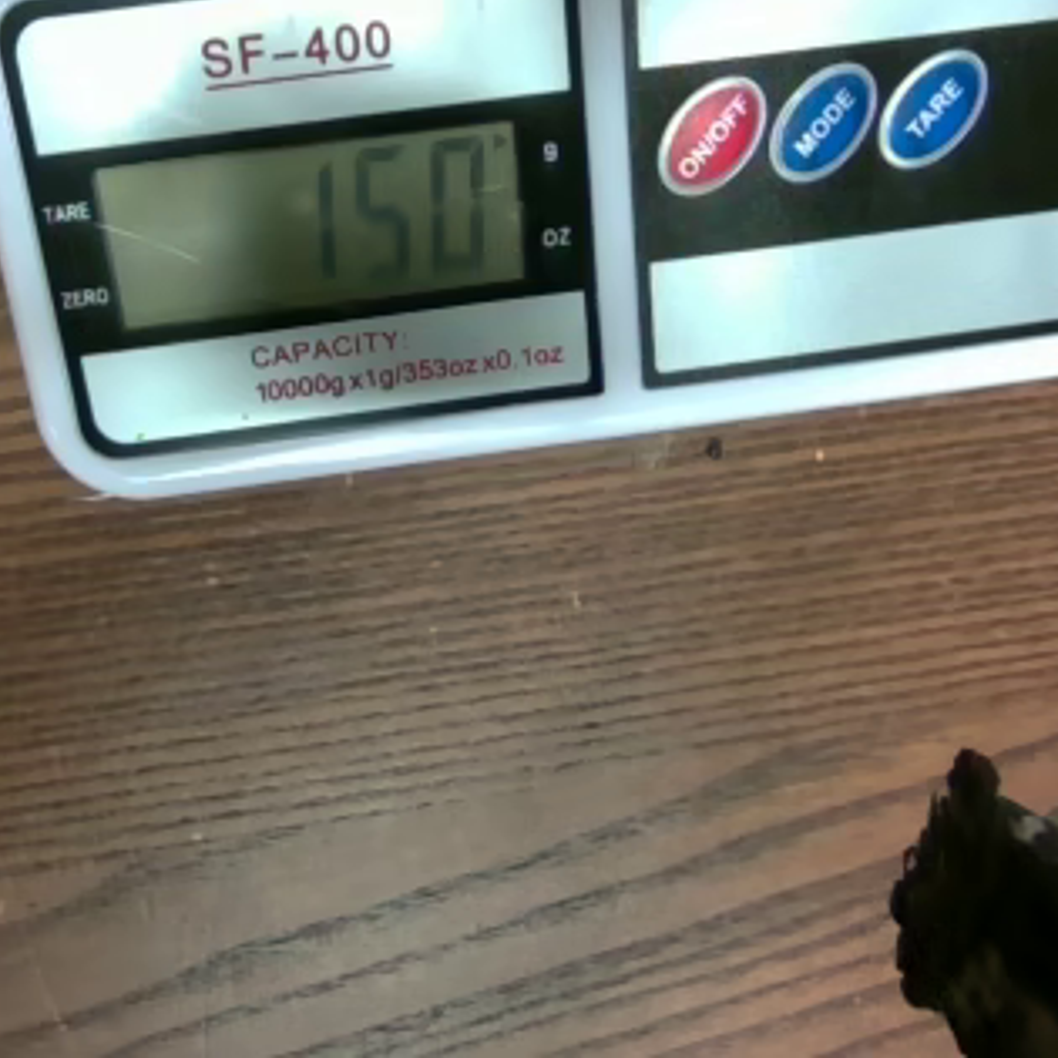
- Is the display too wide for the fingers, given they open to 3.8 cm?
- nope
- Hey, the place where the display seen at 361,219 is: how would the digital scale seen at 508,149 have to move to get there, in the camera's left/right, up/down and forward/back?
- 1.8 cm left / 0.8 cm down / 0.1 cm forward
